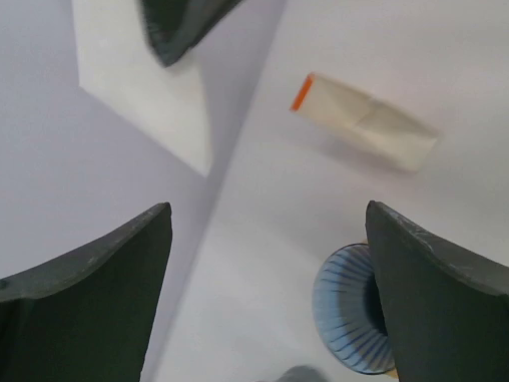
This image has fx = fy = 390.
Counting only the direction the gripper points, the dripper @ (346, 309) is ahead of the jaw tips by 0.035 m.
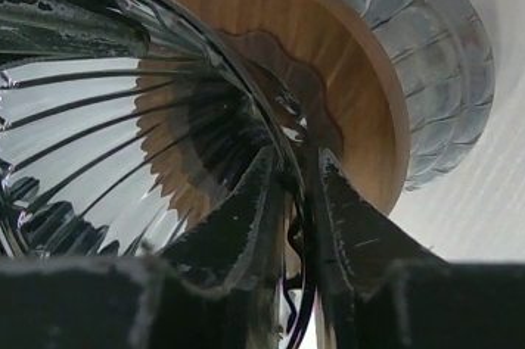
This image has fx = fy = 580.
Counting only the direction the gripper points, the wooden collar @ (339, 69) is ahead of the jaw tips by 0.025 m.
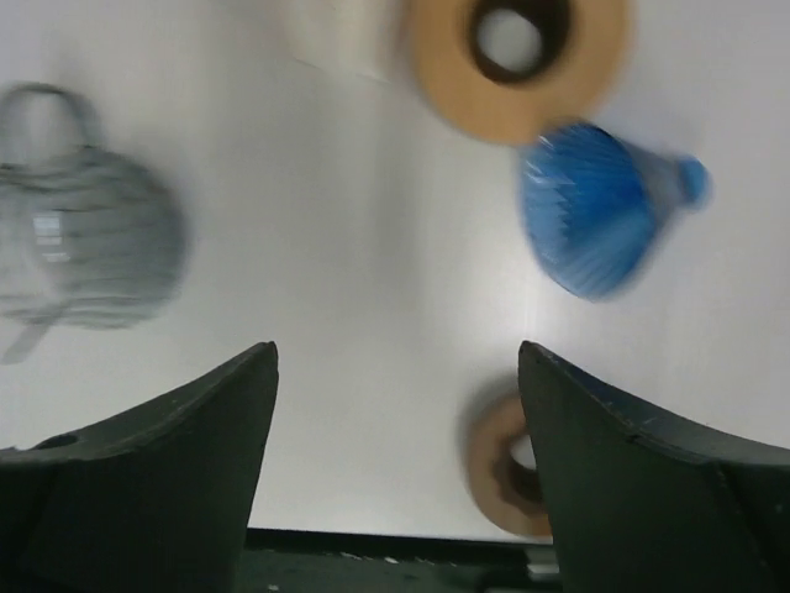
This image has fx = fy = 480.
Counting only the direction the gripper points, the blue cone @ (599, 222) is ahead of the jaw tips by 0.129 m.
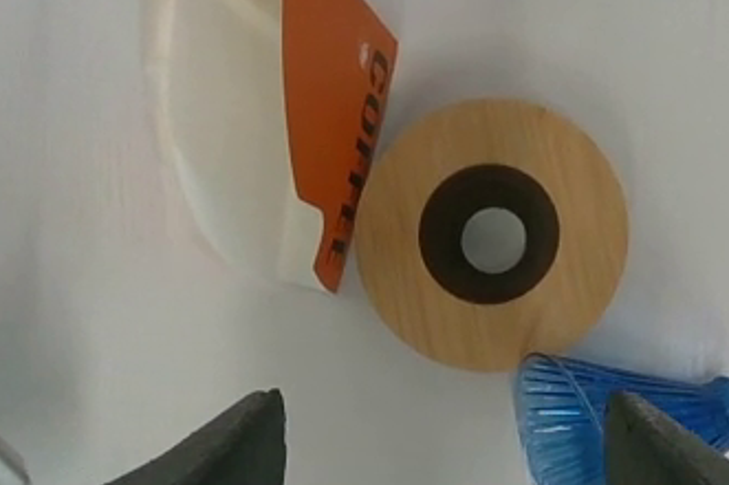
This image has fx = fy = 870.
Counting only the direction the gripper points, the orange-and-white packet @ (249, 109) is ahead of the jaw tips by 0.188 m.
